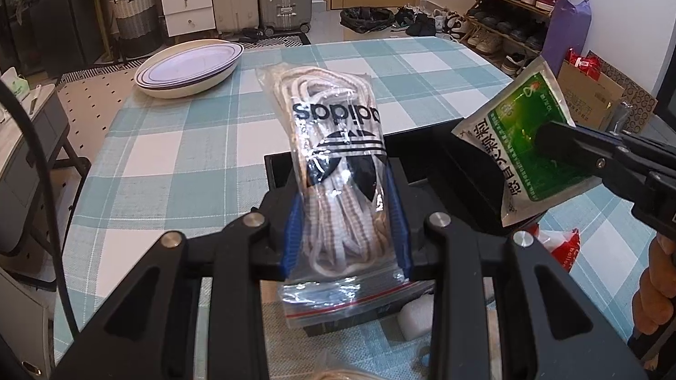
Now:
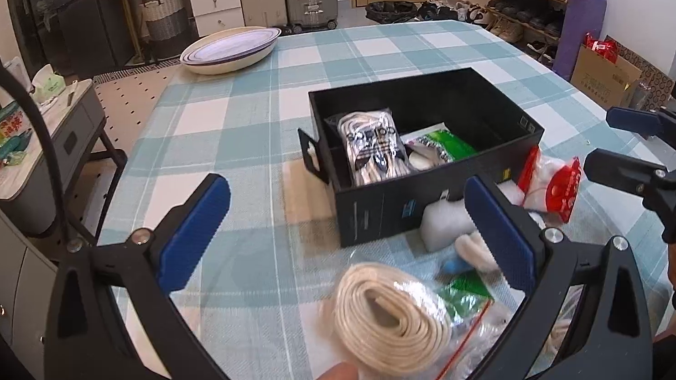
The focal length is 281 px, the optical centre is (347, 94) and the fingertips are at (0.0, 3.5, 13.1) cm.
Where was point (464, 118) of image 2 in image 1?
[452, 176]
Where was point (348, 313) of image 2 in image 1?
out of view
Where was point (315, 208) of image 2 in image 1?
[277, 290]
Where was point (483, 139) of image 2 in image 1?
[472, 201]
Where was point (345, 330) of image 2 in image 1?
out of view
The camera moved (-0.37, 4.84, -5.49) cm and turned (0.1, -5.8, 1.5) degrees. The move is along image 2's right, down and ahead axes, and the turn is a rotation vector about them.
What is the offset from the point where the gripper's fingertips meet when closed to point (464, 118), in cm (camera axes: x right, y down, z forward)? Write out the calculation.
In image 1: (452, 176)
Lens distortion: small
Corrected for the turn = (452, 176) rotated by (-0.1, 5.8, -1.5) degrees = (488, 177)
Disparity in y = 177 − 118 = 59 px
Pixels from centre = 177 − 94 = 83 px
Depth = (focal length × move down − pixels from centre × move ahead) / disparity = (281 × 4.84 − 83 × (-5.49)) / 59 = (1360.04 − (-455.67)) / 59 = 1815.71 / 59 = 30.8 cm
Right of the camera ≈ 13.7 cm
Down from the camera ≈ 2.8 cm
From the fingertips = (right, down, depth) − fingertips = (13.7, 2.8, 30.8) − (0.0, 3.5, 13.1) = (13.7, -0.7, 17.7) cm
Between the fingers? no
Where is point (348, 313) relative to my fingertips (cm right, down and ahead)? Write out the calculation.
In image 1: out of view, so can't triangulate
Depth by eye ≈ 13.1 cm
Right of the camera ≈ 0.1 cm
Down from the camera ≈ 13.2 cm
From the fingertips = (right, down, depth) − fingertips = (0.1, 13.2, 13.1) − (0.0, 3.5, 13.1) = (0.1, 9.7, 0.0) cm
Between the fingers? no
